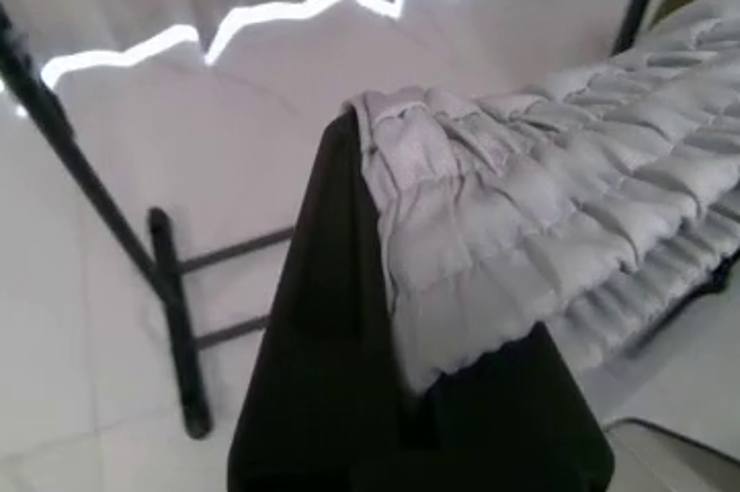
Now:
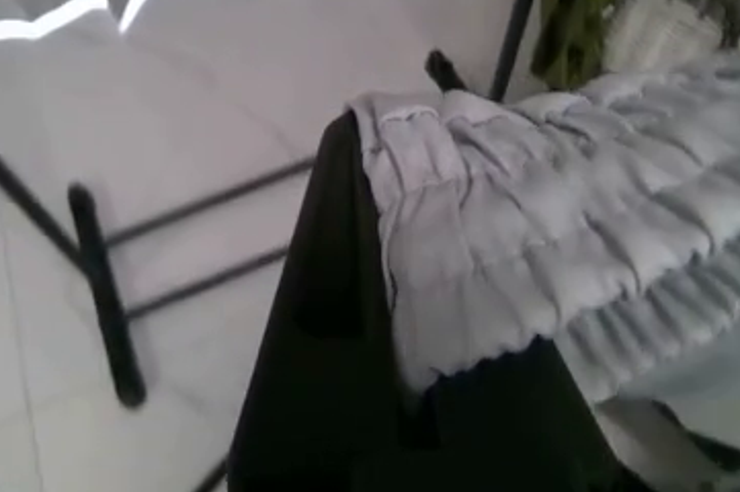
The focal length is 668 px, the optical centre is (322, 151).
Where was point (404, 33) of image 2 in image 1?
[491, 77]
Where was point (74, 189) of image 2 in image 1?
[154, 214]
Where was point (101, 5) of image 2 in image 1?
[190, 37]
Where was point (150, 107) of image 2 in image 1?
[232, 138]
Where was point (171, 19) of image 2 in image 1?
[257, 54]
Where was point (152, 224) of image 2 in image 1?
[228, 253]
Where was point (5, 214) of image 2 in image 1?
[86, 234]
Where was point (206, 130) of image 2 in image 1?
[286, 163]
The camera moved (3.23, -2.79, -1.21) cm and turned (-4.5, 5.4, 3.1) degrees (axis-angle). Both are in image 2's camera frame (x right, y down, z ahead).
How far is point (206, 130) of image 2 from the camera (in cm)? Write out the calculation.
Same point in image 1: (286, 163)
Lens distortion: small
Without the rotation = (286, 163) rotated by (4.5, -5.4, -3.1) degrees = (222, 114)
Parallax in x = 222 − 206 = 16 px
Pixels from centre = 222 − 322 = -100 px
Depth = (focal length × move right − pixels from centre × move ahead) ÷ parallax = (668 × 3.23 − (-100) × (-1.21)) ÷ 16 = (2157.64 − 121) ÷ 16 = 2036.64 ÷ 16 = 127.3 cm
